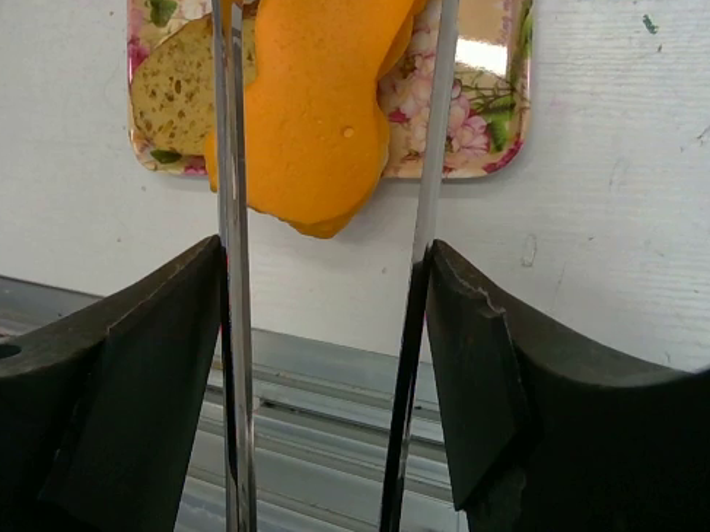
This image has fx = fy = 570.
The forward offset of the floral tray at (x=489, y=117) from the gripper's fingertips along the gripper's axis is 10.0 cm.
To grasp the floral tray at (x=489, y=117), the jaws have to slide right.
